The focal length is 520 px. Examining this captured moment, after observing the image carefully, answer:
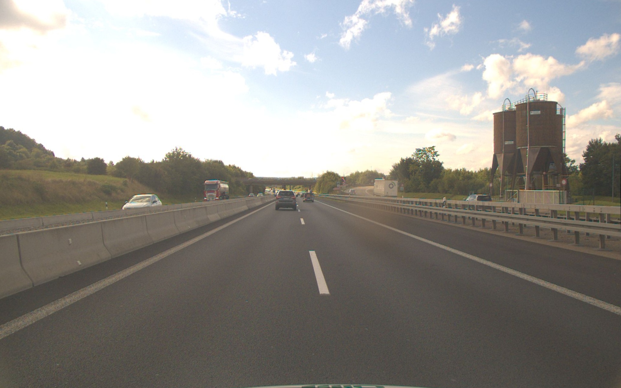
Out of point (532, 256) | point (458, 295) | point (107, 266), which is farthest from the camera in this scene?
point (532, 256)

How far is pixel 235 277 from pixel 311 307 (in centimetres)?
273

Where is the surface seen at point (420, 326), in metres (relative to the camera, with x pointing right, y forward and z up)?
(1.21, 6.05, -1.50)

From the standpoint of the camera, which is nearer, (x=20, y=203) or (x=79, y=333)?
(x=79, y=333)

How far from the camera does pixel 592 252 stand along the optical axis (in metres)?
13.9

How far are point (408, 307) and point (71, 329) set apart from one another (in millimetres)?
4163

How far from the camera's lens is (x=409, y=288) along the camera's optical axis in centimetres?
831

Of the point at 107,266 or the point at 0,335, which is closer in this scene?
the point at 0,335

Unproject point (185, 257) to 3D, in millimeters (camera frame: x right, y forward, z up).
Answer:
(-3009, 12053, -1477)

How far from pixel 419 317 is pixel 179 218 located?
14097mm

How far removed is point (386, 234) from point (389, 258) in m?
6.98

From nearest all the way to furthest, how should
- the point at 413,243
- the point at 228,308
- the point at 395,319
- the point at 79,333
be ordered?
the point at 79,333
the point at 395,319
the point at 228,308
the point at 413,243

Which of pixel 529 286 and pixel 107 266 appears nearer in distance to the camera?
pixel 529 286

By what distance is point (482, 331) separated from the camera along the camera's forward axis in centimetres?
591

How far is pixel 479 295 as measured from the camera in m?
7.98

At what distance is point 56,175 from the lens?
70.3 metres

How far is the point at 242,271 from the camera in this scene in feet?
33.1

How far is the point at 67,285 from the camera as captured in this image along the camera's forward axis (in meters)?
8.44

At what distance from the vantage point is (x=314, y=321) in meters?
6.23

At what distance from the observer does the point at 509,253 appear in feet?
44.5

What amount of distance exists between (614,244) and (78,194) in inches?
2174

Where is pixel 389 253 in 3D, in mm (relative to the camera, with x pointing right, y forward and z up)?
(1907, 13528, -1534)

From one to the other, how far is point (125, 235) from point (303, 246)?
15.8 ft
